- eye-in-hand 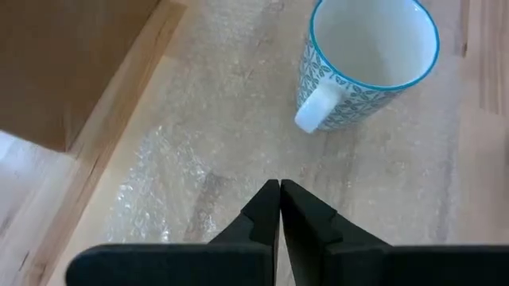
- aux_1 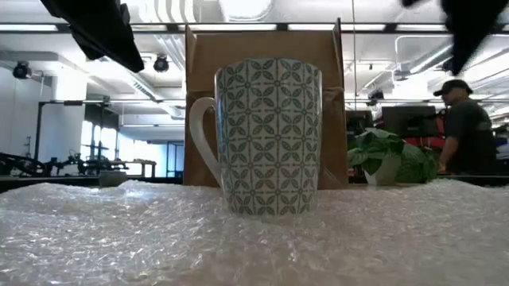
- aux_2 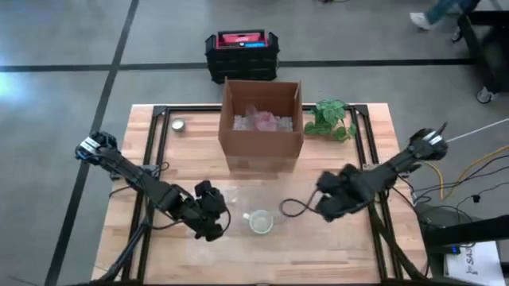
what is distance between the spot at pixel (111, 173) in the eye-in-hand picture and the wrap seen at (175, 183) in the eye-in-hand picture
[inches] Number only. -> 2.5
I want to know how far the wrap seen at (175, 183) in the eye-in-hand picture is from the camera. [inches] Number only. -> 9.7
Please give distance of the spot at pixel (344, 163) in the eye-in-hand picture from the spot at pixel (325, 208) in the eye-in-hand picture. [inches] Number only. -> 7.6
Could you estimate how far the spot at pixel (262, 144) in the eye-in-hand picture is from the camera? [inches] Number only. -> 10.2
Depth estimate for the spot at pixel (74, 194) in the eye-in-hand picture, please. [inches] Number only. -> 9.4
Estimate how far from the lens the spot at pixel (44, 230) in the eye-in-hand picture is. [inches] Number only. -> 9.1
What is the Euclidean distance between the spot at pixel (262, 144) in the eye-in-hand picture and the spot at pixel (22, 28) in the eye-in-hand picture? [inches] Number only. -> 8.0
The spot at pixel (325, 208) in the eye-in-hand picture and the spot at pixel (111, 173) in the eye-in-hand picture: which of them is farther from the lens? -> spot at pixel (111, 173) in the eye-in-hand picture
